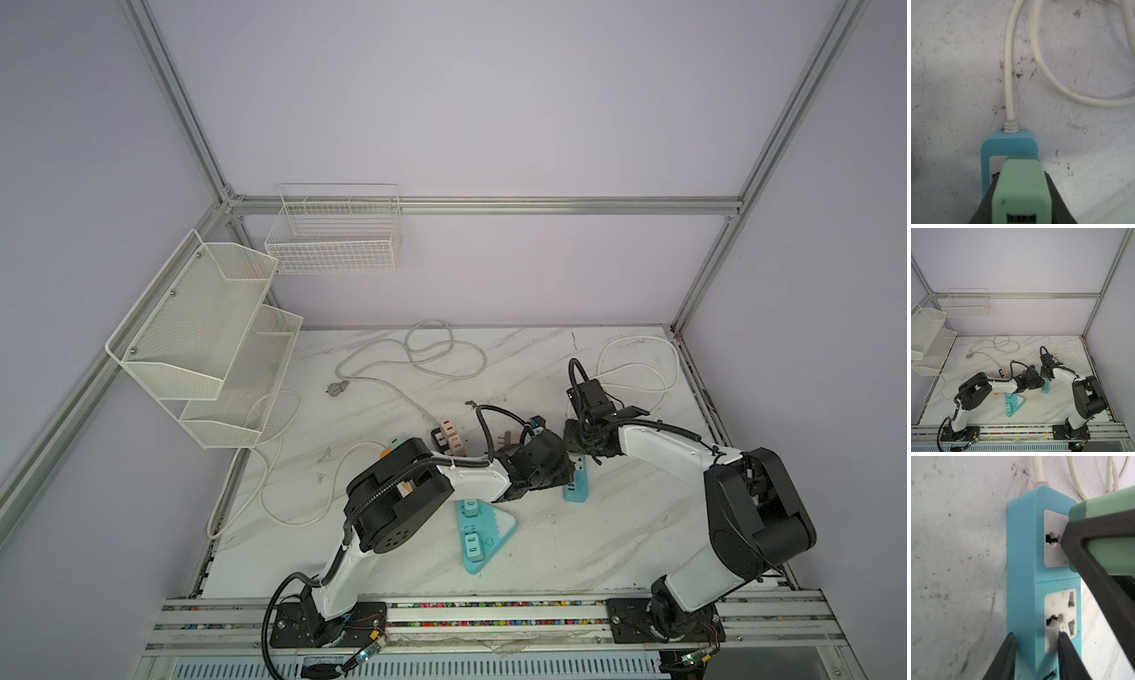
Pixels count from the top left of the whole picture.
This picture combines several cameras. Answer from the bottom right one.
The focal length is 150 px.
The off-center distance of the blue power strip located at (1022, 570) from the gripper centerline is 0.4 in to the left.
To aim the arm at the green plug located at (1123, 556), jog it 1.6 in to the right and 2.3 in up.
Pointing the TCP at the blue power strip located at (1022, 570) means moving it in the image up.
